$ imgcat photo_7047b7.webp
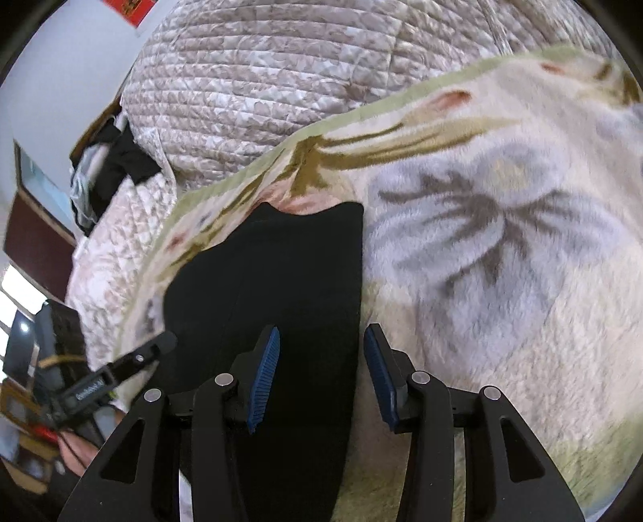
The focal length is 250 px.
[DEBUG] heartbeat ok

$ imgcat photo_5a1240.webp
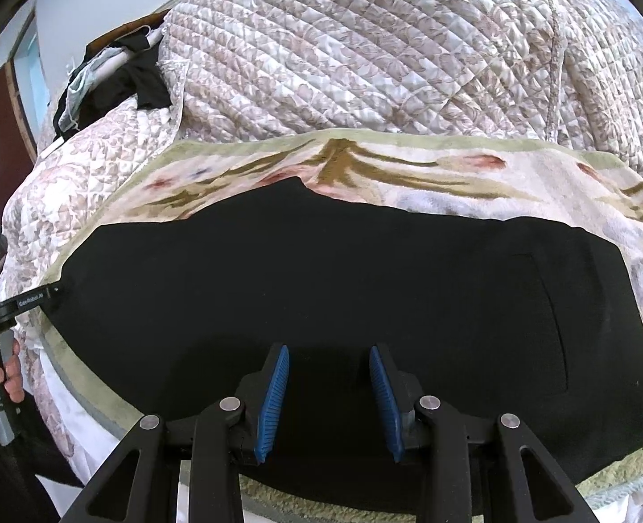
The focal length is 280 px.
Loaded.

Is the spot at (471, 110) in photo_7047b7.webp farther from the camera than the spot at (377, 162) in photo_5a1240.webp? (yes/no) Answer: no
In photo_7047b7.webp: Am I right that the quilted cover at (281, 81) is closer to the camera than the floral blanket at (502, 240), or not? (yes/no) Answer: no
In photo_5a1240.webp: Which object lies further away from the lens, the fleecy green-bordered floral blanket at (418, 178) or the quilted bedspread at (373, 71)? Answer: quilted bedspread
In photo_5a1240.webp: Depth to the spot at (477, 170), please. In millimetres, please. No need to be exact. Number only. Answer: 276
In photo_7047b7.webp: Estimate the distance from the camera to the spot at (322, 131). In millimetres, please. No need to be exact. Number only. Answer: 323
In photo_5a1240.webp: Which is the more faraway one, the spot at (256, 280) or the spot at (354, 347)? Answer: spot at (256, 280)
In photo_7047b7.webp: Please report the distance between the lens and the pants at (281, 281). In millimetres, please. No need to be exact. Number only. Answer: 155
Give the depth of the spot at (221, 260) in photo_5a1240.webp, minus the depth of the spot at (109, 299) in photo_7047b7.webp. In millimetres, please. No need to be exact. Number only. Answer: -174
